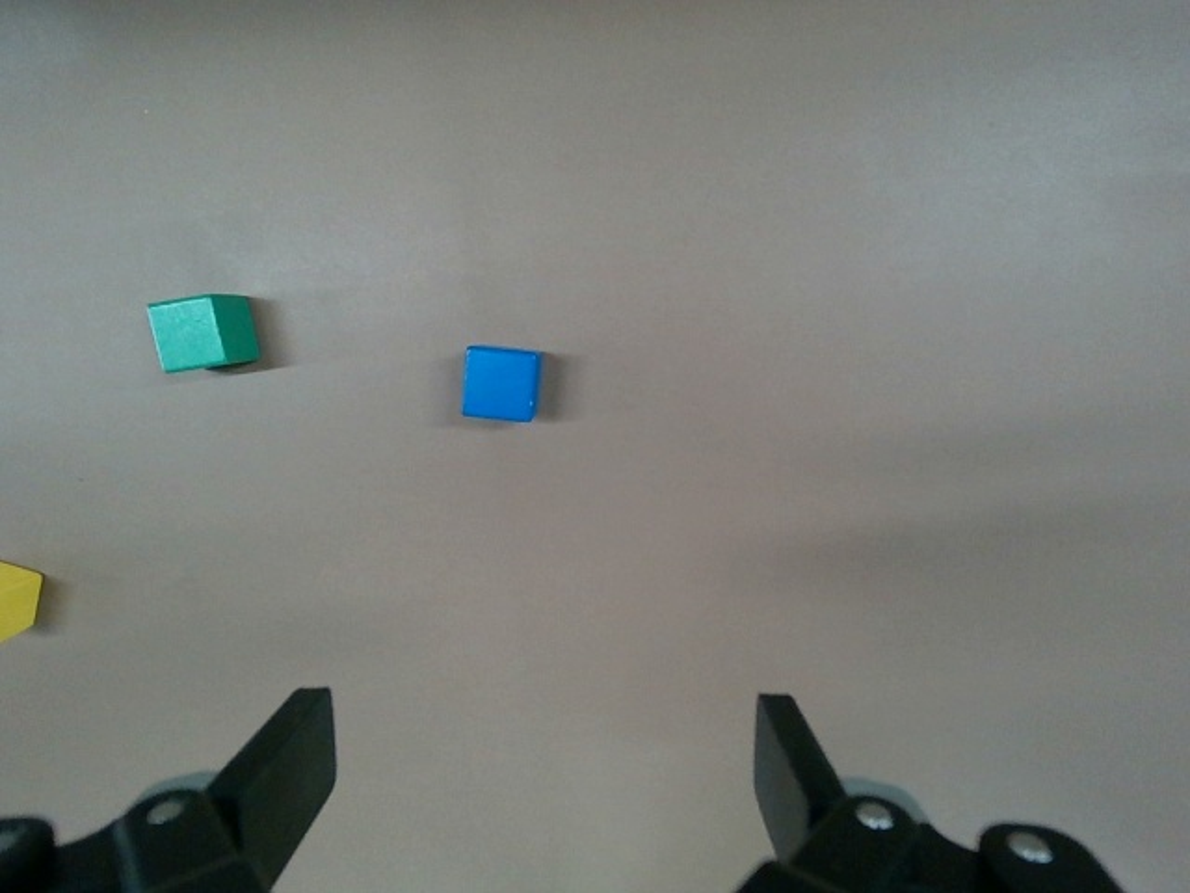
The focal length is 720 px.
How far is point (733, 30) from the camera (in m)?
0.503
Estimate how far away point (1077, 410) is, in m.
0.541
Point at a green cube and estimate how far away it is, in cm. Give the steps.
Pixel: (205, 330)
Edge pixels: (197, 295), (209, 367)
Size in pixels = sqrt((209 - 197)^2 + (367 - 295)^2) = 73 px
Actual size: about 5.0 cm
Distance = focal length * actual size / size in pixels = 720 * 5.0 / 73 = 49.3 cm
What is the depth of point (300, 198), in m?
0.532
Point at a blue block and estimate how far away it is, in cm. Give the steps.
Pixel: (502, 376)
Edge pixels: (464, 379), (538, 388)
Size in pixels = sqrt((538 - 464)^2 + (388 - 379)^2) = 75 px
Actual size: about 5.3 cm
Distance = focal length * actual size / size in pixels = 720 * 5.3 / 75 = 50.9 cm
